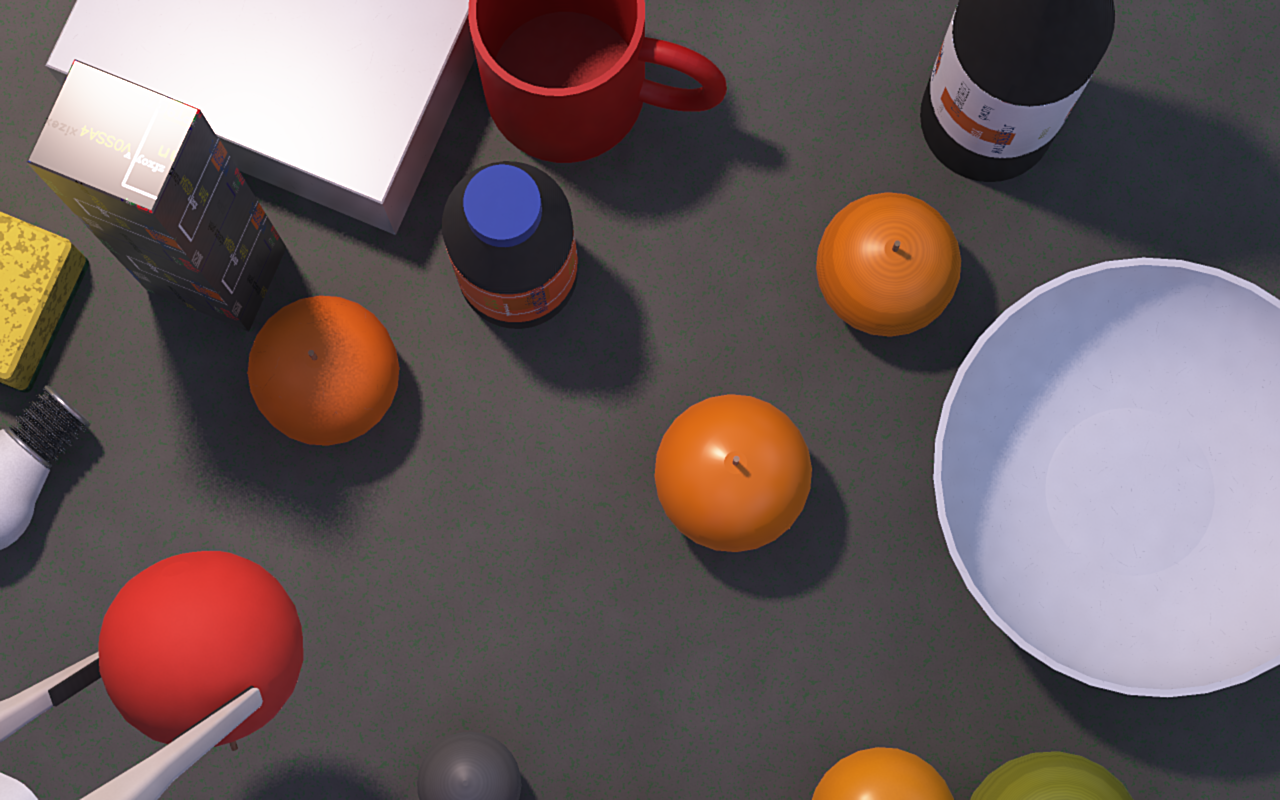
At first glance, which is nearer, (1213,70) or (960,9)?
(960,9)

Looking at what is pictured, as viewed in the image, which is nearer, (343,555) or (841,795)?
(841,795)

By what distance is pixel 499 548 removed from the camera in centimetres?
104.6

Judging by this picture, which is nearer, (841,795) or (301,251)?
(841,795)

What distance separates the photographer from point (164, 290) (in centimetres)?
104.1

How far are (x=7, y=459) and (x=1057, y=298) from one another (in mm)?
442

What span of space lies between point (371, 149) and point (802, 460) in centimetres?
22.1

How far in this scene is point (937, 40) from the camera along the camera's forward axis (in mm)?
1084

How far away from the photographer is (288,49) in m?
1.026

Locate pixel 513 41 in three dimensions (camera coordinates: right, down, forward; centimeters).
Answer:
(-5.6, -15.8, 108.0)

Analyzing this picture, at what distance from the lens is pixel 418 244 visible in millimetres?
1069

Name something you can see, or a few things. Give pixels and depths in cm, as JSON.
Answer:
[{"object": "box", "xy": [159, 193], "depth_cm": 85.6}, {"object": "bowl", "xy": [1123, 476], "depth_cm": 104.6}]

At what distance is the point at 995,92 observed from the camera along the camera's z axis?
0.954 metres

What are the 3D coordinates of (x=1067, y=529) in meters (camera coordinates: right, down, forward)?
(0.182, 0.055, 1.042)

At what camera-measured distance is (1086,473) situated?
1046 mm

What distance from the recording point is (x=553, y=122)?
3.323 ft

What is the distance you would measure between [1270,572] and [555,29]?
38.7 cm

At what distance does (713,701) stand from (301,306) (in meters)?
0.240
